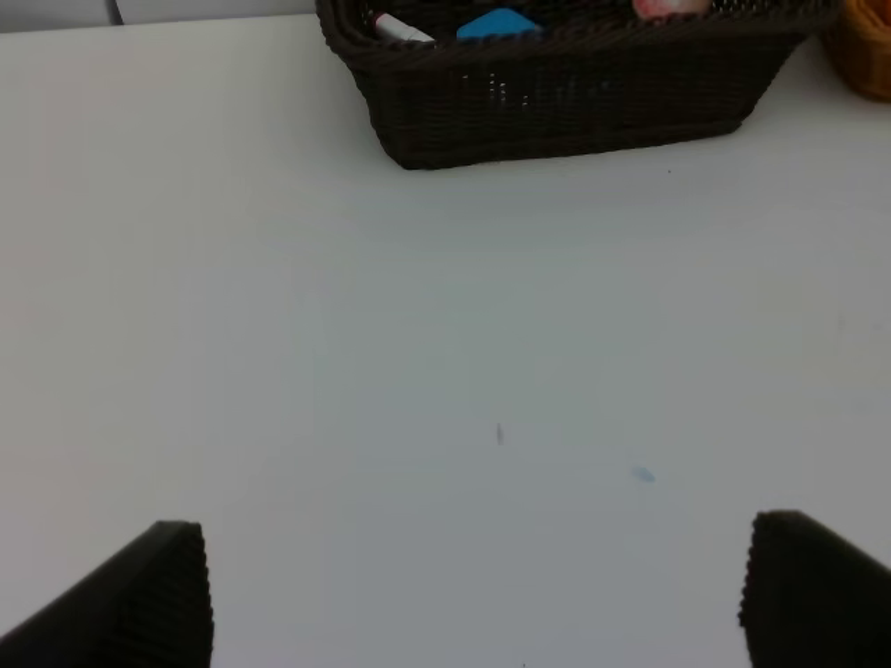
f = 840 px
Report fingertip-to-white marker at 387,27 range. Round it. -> 43 cm
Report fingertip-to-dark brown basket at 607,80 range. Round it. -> 39 cm
